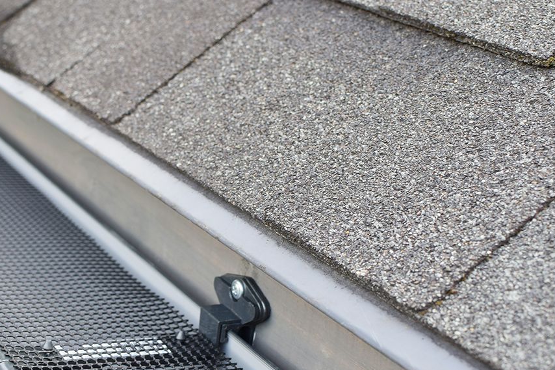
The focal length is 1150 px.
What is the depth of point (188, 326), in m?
0.635
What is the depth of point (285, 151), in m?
0.598
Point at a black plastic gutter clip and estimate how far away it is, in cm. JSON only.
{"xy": [234, 309], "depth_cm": 61.5}
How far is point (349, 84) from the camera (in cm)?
61.8
